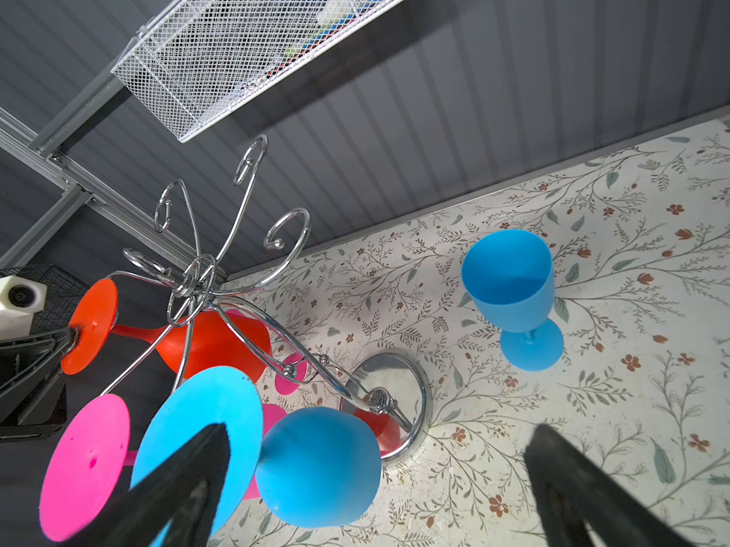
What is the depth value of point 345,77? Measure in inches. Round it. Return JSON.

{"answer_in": 19}

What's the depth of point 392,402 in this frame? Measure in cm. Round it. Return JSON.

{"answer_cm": 44}

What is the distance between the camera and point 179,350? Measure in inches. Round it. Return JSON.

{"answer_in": 13}

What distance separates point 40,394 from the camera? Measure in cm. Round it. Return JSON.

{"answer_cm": 27}

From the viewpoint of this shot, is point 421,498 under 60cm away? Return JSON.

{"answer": true}

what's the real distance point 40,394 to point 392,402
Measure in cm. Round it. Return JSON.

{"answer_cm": 36}

